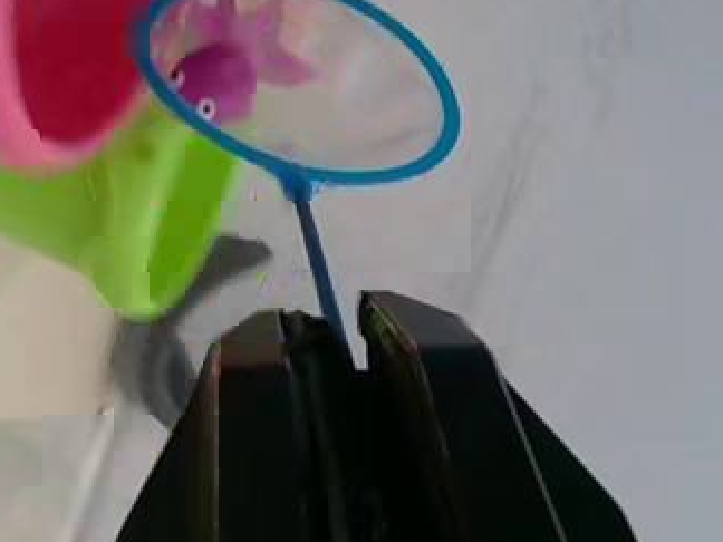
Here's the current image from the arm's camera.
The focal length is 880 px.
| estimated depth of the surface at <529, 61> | 70.7 centimetres |
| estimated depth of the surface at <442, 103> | 20.9 centimetres |
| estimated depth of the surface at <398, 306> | 8.4 centimetres |
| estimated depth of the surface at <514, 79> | 71.0 centimetres |
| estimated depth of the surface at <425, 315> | 8.2 centimetres |
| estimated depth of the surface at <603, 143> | 71.3 centimetres |
